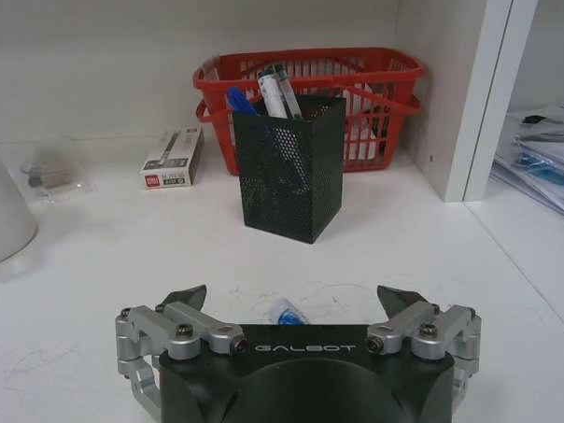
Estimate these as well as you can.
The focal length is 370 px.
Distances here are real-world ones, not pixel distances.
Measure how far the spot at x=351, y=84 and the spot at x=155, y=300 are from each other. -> Just about 267 millimeters.
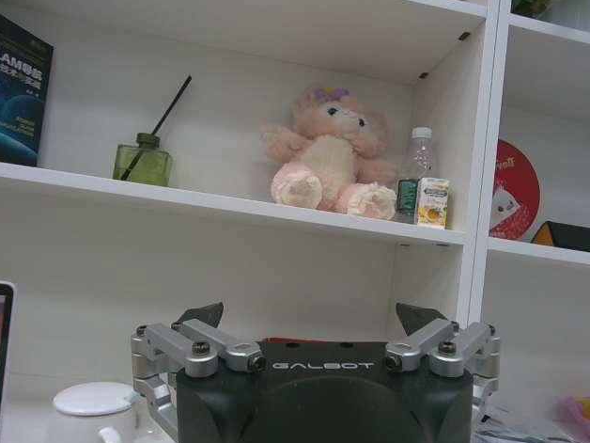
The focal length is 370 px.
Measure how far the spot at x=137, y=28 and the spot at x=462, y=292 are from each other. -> Just about 736 millimeters.
